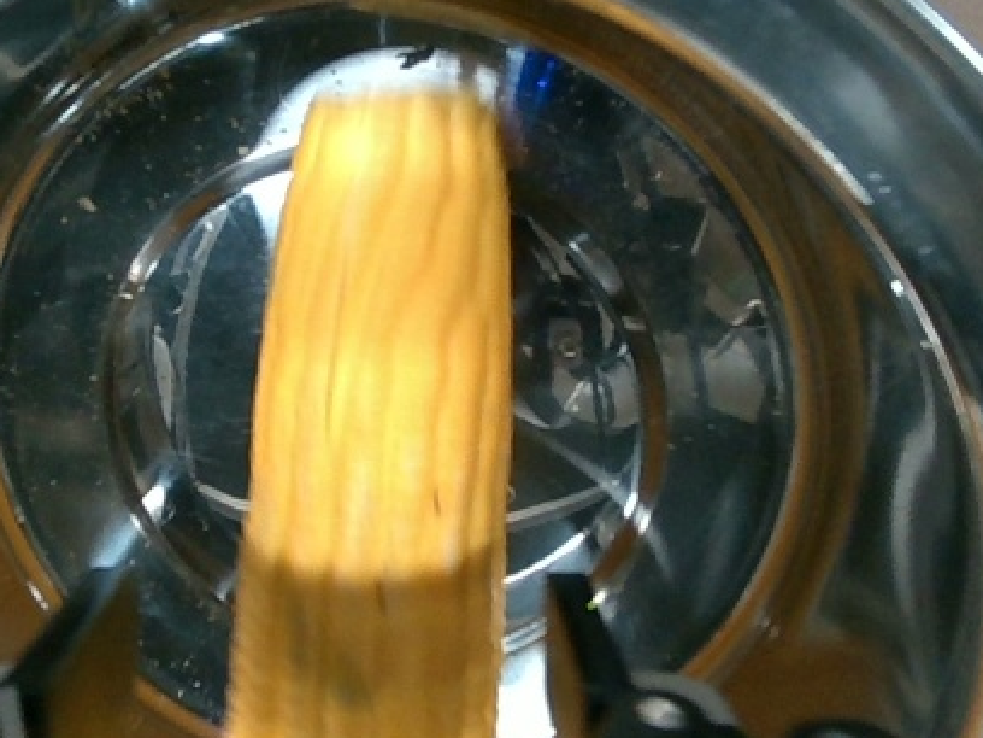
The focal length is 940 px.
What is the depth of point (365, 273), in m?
0.15
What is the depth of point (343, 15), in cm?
17.3
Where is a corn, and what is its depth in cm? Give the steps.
Position in the image: (372, 490)
Edges: (251, 444), (508, 460)
Size in the image = √((508 - 251)² + (460 - 444)²) = 257 px
Actual size ≈ 4.4 cm
Depth = focal length × actual size / size in the image = 940 × 4.4 / 257 = 16.1 cm
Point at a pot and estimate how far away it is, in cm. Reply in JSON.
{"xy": [979, 418], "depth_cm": 12.4}
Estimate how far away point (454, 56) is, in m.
0.17
